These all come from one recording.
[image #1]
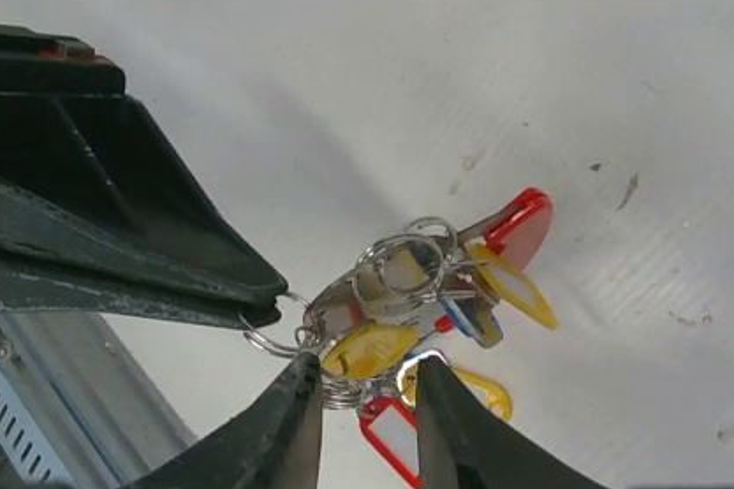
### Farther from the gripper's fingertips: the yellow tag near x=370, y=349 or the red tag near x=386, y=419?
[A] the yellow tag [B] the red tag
B

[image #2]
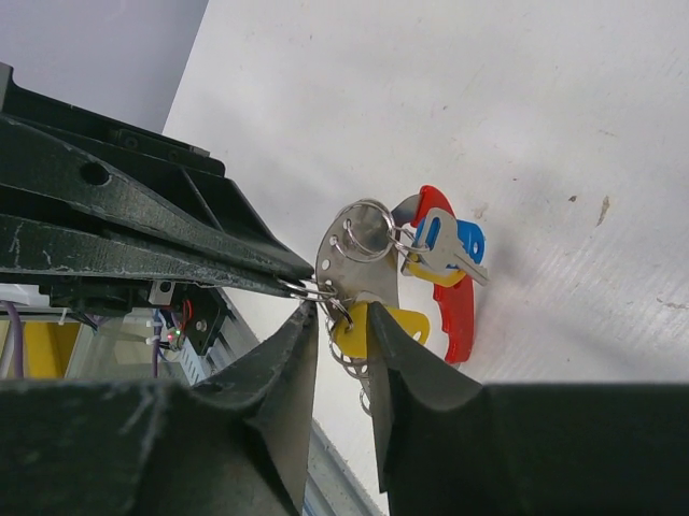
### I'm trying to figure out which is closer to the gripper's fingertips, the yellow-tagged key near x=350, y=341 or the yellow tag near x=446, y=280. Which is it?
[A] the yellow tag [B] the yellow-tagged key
B

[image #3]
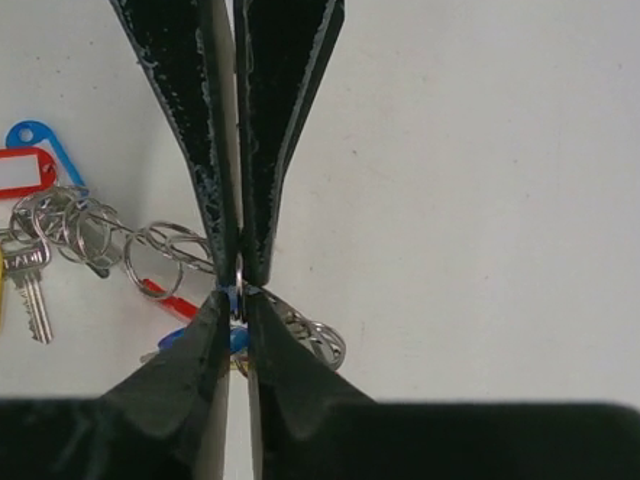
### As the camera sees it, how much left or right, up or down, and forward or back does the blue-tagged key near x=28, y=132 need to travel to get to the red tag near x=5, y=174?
8 millimeters left; 20 millimeters down; 7 millimeters back

